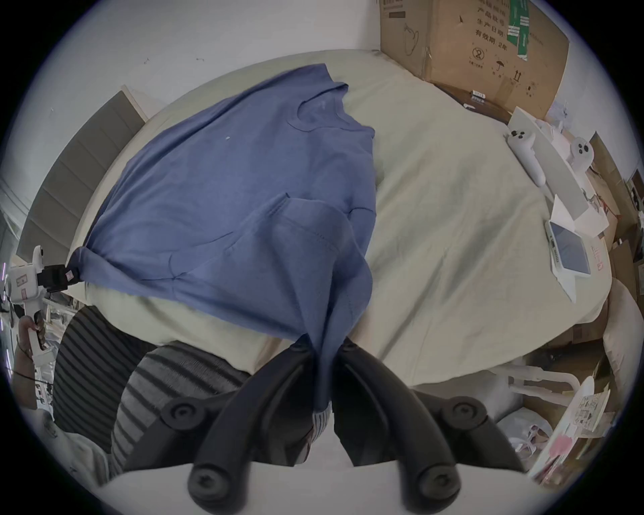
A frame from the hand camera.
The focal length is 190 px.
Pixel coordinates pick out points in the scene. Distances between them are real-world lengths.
distance from pixel (311, 349) to pixel (417, 287): 0.091 metres.
depth margin pixel (417, 287) over pixel (311, 349): 0.041 metres.
spatial distance pixel (178, 274) to pixel (411, 302): 0.219 metres.
nearer to lens (pixel (411, 302) / pixel (178, 274)): Pixel (411, 302).
pixel (441, 268) ↔ pixel (477, 258) distance: 0.043 metres.
distance from camera to pixel (441, 268): 0.133 metres.
